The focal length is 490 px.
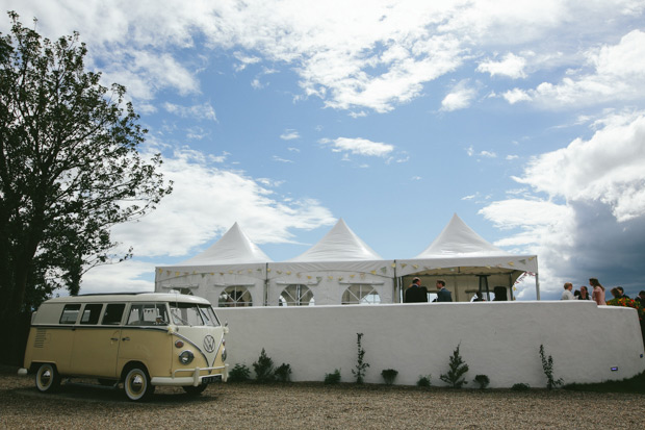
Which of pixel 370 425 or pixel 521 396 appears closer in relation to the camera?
pixel 370 425

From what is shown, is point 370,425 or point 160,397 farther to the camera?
point 160,397

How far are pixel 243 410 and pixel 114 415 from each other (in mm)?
2088

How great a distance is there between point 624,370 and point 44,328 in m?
13.0

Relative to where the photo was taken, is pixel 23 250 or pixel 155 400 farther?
pixel 23 250

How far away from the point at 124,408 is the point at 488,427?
20.1 ft

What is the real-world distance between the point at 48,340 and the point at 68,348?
2.24 feet

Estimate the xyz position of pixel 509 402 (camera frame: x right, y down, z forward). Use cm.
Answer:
(348, 349, 916)

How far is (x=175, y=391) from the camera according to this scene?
1083 centimetres

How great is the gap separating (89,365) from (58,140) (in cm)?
888

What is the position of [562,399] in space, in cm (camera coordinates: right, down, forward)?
(461, 354, 945)

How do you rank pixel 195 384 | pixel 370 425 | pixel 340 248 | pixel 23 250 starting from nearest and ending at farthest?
pixel 370 425 → pixel 195 384 → pixel 23 250 → pixel 340 248

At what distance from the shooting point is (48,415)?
8117 millimetres

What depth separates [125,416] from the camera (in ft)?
26.1

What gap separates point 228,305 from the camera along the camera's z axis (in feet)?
58.6

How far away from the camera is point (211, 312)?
1040 centimetres

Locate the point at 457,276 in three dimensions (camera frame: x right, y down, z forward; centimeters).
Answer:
(551, 251, 2011)

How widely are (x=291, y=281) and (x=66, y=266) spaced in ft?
26.3

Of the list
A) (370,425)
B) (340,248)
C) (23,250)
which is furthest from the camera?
(340,248)

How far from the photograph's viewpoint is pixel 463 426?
23.6ft

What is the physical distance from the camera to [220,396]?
33.0ft

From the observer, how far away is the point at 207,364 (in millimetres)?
9523

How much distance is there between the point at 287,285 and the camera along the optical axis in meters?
17.4
